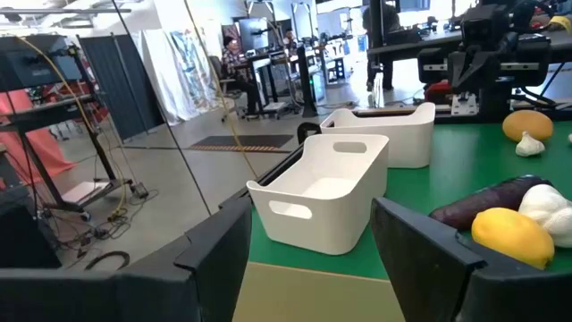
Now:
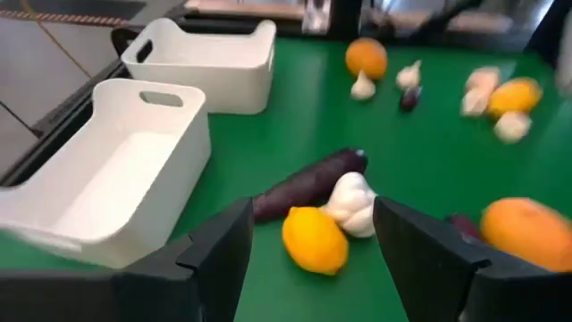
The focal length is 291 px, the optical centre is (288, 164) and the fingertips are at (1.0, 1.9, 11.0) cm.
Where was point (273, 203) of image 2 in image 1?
[457, 213]
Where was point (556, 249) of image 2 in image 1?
out of view
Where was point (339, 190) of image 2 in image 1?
[530, 195]
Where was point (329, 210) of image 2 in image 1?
[523, 213]
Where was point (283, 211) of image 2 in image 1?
[469, 223]
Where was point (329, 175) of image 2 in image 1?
[512, 192]
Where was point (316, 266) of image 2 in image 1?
[520, 251]
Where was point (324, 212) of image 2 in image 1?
[519, 214]
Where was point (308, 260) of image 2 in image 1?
[510, 244]
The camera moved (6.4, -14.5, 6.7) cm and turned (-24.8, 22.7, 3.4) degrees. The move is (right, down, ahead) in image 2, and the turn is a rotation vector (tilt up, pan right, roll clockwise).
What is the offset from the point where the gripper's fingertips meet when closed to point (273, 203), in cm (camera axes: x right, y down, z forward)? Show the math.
Same point in image 1: (457, 213)
Lens distortion: small
Corrected for the turn = (457, 213) rotated by (24.8, -22.7, -3.4) degrees = (326, 79)
Disparity in y = 79 - 203 = -124 px
Pixels from centre = 79 - 164 = -85 px
Depth = (focal length · move down - pixels from centre · move ahead) / disparity = (291 · (-14.5) - (-85) · 6.7) / (-124) = (-4219.5 - (-569.5)) / (-124) = -3650 / (-124) = 29.4 cm
Right of the camera = (x - centre x) · depth / focal length = (273 - 288) · 29.4 / 291 = -1.5 cm
Down from the camera = (y - centre y) · depth / focal length = (203 - 164) · 29.4 / 291 = 3.9 cm
Offset = (right, down, depth) - fingertips = (-1.5, 3.9, 29.4) - (1.0, 1.9, 11.0) = (-2.5, 2.0, 18.4) cm
Would the fingertips close on that exact spot? no
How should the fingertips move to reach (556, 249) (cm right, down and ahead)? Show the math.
Same point in image 1: out of view, so can't triangulate
Depth ≈ 23.0 cm
Right of the camera ≈ 21.5 cm
Down from the camera ≈ 6.8 cm
Offset = (right, down, depth) - fingertips = (21.5, 6.8, 23.0) - (1.0, 1.9, 11.0) = (20.5, 4.9, 12.0) cm
Would the fingertips close on that exact spot? no
